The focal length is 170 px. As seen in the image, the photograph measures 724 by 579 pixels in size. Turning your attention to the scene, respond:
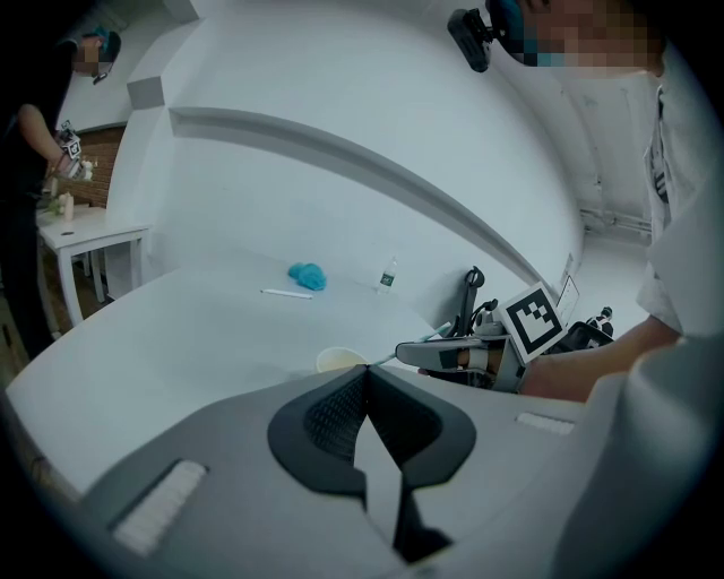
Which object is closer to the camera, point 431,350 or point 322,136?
point 431,350

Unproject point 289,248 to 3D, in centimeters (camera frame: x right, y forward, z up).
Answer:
(-45.7, 97.8, 23.8)

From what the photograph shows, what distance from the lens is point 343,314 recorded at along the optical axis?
565 mm

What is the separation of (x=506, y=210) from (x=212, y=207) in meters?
2.11

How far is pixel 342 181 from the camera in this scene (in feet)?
3.00

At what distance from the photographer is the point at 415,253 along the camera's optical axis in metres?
1.18

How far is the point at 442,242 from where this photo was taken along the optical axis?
47.32 inches

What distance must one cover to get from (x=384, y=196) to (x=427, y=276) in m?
0.67

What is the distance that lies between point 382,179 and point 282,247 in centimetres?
75.0

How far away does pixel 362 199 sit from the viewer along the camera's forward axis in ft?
3.21

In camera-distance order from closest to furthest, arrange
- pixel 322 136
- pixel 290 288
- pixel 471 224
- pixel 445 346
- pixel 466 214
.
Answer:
1. pixel 445 346
2. pixel 290 288
3. pixel 322 136
4. pixel 466 214
5. pixel 471 224

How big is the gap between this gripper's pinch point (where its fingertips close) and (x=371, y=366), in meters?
0.008

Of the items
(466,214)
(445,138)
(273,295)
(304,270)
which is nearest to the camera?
(273,295)

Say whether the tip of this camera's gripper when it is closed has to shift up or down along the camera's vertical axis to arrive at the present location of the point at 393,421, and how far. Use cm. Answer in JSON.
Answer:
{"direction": "down", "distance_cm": 1.8}

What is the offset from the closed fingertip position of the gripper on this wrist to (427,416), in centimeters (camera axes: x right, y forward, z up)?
(1.8, -5.2, 0.0)

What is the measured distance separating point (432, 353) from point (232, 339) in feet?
1.14

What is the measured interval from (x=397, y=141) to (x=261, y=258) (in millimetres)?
971

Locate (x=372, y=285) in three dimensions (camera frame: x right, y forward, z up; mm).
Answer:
(61, 1193, 11)

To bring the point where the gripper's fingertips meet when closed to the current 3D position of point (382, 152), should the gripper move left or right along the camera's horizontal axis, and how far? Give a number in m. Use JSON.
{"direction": "right", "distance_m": 0.094}

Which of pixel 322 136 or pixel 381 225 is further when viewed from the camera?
pixel 381 225

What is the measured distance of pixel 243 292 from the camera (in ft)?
1.45

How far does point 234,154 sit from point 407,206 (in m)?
1.13

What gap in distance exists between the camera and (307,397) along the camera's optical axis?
0.07m

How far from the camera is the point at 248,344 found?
28.6 centimetres

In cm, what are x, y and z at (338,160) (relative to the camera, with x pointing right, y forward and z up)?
(-14.9, 86.7, 75.3)

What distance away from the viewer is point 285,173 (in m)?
0.83

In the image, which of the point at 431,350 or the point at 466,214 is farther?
the point at 466,214
